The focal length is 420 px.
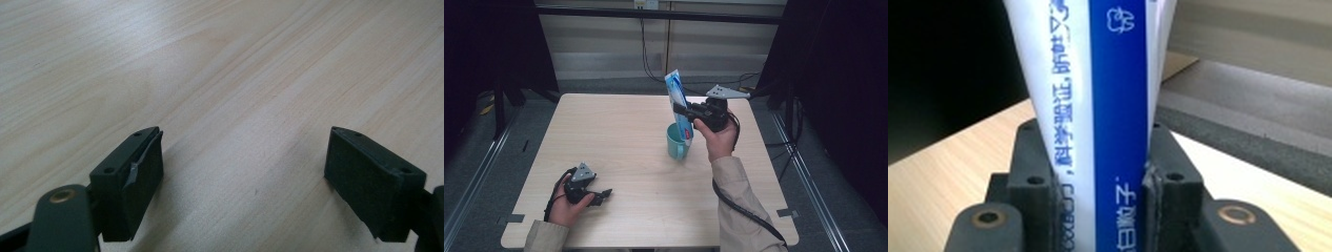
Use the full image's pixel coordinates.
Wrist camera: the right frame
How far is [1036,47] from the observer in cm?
8.0

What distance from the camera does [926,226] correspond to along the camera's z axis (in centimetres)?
43.1

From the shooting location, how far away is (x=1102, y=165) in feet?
0.27

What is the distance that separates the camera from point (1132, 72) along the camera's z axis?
0.264ft

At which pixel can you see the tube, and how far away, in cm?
(1104, 68), 7.9 cm

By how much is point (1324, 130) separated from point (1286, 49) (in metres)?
0.38

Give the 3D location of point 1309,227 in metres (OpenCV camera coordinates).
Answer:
(0.175, 0.090, 0.400)

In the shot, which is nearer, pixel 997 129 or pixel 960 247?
pixel 960 247

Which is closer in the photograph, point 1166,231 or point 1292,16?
point 1166,231

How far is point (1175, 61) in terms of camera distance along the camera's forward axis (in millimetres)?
2127

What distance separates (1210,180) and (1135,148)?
397 mm

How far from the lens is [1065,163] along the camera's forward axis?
0.273 ft

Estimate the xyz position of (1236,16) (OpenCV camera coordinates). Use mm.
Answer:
(433, -384, 1545)

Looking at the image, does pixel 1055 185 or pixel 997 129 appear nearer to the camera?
pixel 1055 185

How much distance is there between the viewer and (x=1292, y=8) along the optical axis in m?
1.41

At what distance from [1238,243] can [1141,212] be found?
0.02 metres

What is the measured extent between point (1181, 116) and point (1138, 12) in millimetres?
1863

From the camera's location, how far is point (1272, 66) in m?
1.54
